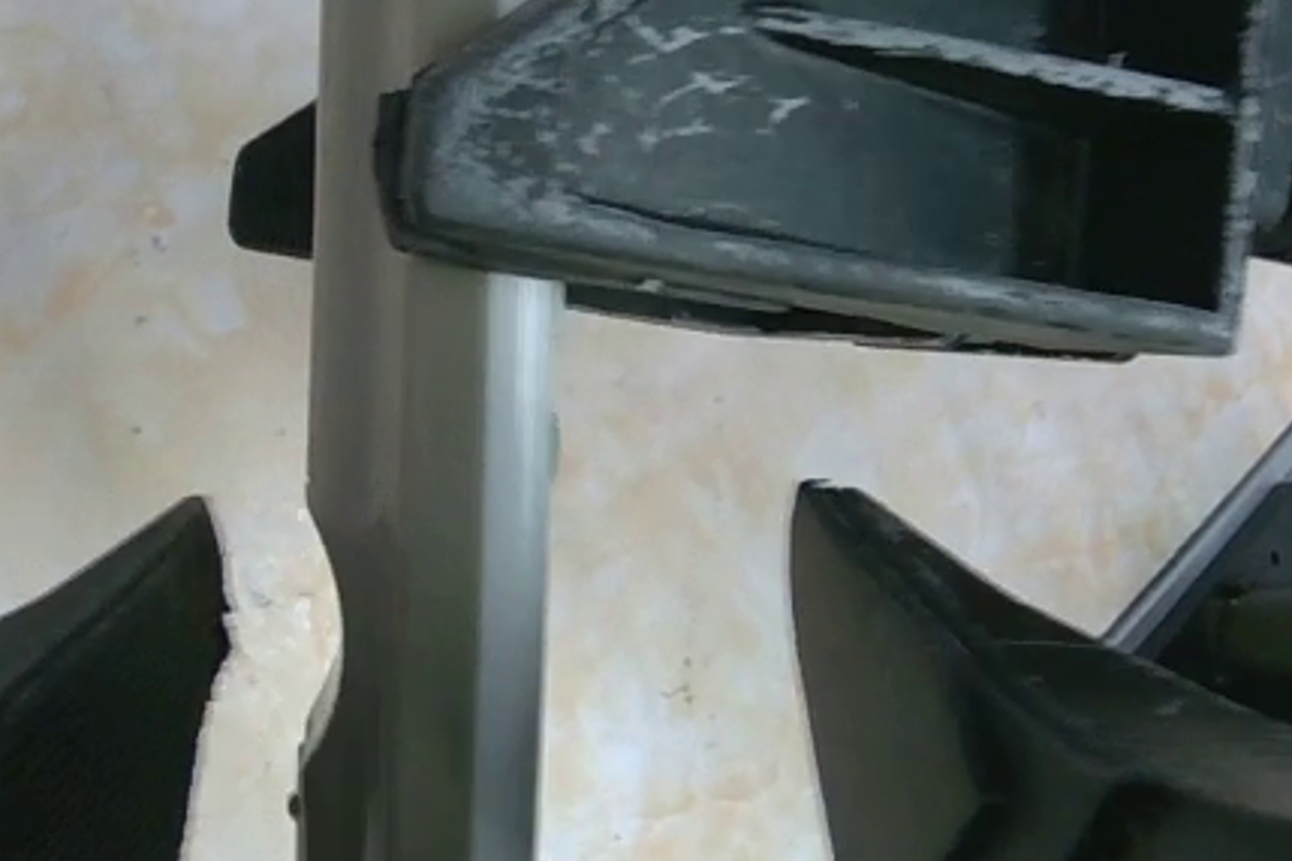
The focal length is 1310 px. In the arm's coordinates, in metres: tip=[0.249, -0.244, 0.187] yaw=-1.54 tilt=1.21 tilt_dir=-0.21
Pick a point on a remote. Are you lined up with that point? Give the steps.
Remote: at (432, 386)
Spot straight below the gripper: (112, 612)
Offset right in the picture ≈ -0.028 m, after correcting for the viewing angle (in raw pixels, the point is right of the landing spot)
Offset up in the picture ≈ 0.006 m
Picture right, in the arm's axes = (cos(yaw), sin(yaw)) = (cos(-1.54), sin(-1.54)) = (0.031, -1.000)
Picture up, in the arm's axes = (-sin(yaw), cos(yaw)) = (1.000, 0.031)
Move = offset right × picture right + offset up × picture up = -0.028 × (0.031, -1.000) + 0.006 × (1.000, 0.031) = (0.005, 0.028) m
Target = tip + move = (0.249, -0.244) + (0.005, 0.028) = (0.254, -0.216) m
Length of the move = √(0.005² + 0.028²) = 0.028 m
Lined up (within 0.02 m)? 0.028 ≥ 0.02, so no
